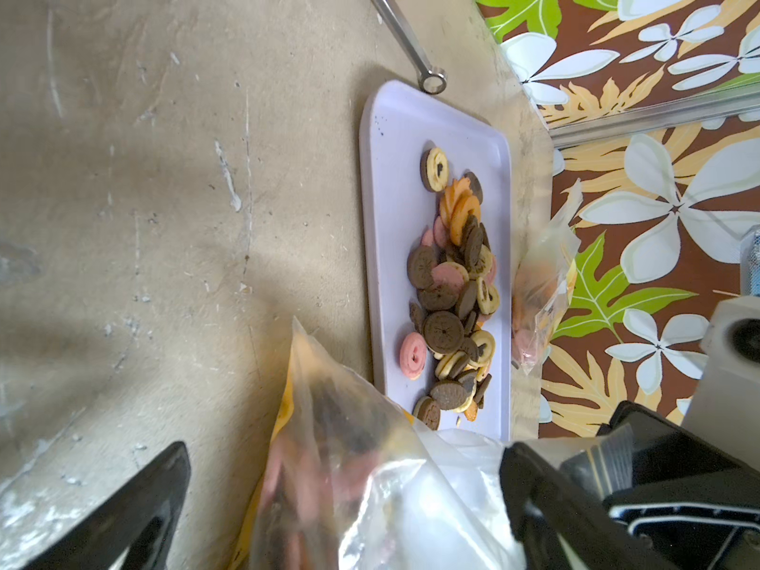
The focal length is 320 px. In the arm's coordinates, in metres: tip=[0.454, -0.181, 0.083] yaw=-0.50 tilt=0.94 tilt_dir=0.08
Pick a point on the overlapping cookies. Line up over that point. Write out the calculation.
Overlapping cookies: at (442, 328)
Where the gripper would land: (234, 405)
Gap right in the picture ≈ 0.158 m
Gap up in the picture ≈ 0.015 m
Picture right, in the arm's axes = (cos(yaw), sin(yaw)) = (cos(-0.50), sin(-0.50)) = (0.878, -0.479)
Picture up, in the arm's axes = (-sin(yaw), cos(yaw)) = (0.479, 0.878)
Move = gap right * picture right + gap up * picture up = 0.158 * (0.878, -0.479) + 0.015 * (0.479, 0.878) = (0.146, -0.063) m
Target = tip + move = (0.454, -0.181) + (0.146, -0.063) = (0.600, -0.244) m
Distance to move = sqrt(0.146^2 + (-0.063)^2) = 0.159 m
Lined up before moving (within 0.02 m)? 0.159 >= 0.02, so no
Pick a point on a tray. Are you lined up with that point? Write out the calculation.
Tray: at (392, 197)
Where the gripper would land: (234, 405)
Gap right in the picture ≈ 0.111 m
Gap up in the picture ≈ 0.102 m
Picture right, in the arm's axes = (cos(yaw), sin(yaw)) = (cos(-0.50), sin(-0.50)) = (0.878, -0.479)
Picture up, in the arm's axes = (-sin(yaw), cos(yaw)) = (0.479, 0.878)
Move = gap right * picture right + gap up * picture up = 0.111 * (0.878, -0.479) + 0.102 * (0.479, 0.878) = (0.146, 0.036) m
Target = tip + move = (0.454, -0.181) + (0.146, 0.036) = (0.600, -0.145) m
Distance to move = sqrt(0.146^2 + 0.036^2) = 0.150 m
Lined up (within 0.02 m)? 0.150 >= 0.02, so no
